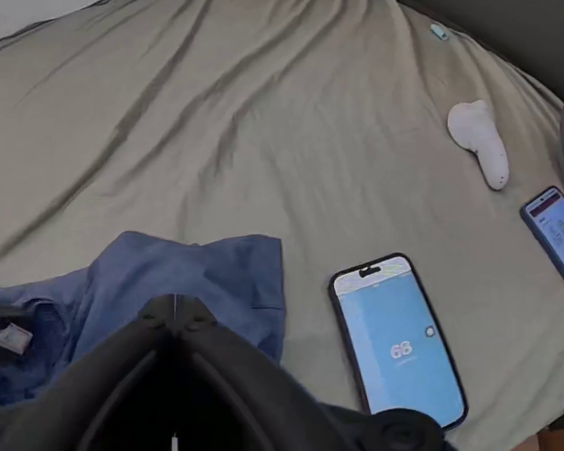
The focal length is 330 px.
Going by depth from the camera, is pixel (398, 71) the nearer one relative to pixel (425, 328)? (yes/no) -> No
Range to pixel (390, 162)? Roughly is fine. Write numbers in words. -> Thirty-nine centimetres
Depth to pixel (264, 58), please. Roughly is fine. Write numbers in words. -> Fifty-four centimetres
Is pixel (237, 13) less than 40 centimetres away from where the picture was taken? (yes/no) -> No
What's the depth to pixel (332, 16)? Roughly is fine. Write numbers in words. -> Sixty-four centimetres
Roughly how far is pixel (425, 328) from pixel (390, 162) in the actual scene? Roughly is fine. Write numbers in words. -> Twenty centimetres
